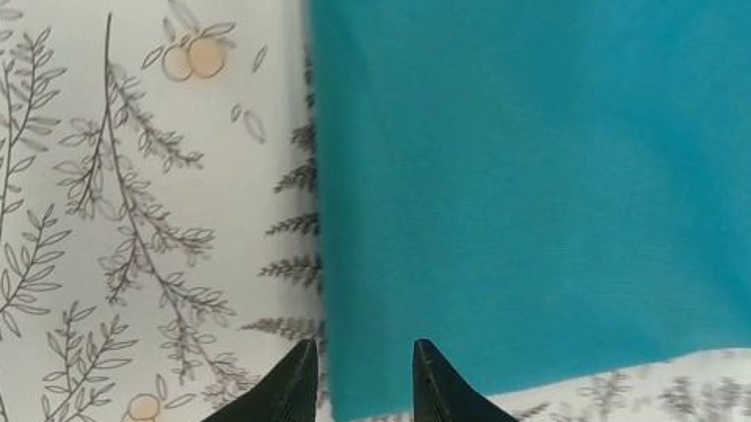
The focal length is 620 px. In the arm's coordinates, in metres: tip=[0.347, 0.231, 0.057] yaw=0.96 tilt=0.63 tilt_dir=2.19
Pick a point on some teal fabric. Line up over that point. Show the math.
Teal fabric: at (593, 101)
Where the gripper would land: (334, 303)
Error right in the picture ≈ 0.077 m
Error up in the picture ≈ 0.059 m
Picture right, in the arm's axes = (cos(yaw), sin(yaw)) = (cos(0.96), sin(0.96)) = (0.574, 0.819)
Picture up, in the arm's axes = (-sin(yaw), cos(yaw)) = (-0.819, 0.574)
Move = error right · picture right + error up · picture up = 0.077 · (0.574, 0.819) + 0.059 · (-0.819, 0.574) = (-0.004, 0.097) m
Goal = tip + move = (0.347, 0.231) + (-0.004, 0.097) = (0.343, 0.328) m
Distance to move = √((-0.004)² + 0.097²) = 0.097 m
Already lined up (within 0.02 m)? 0.097 ≥ 0.02, so no
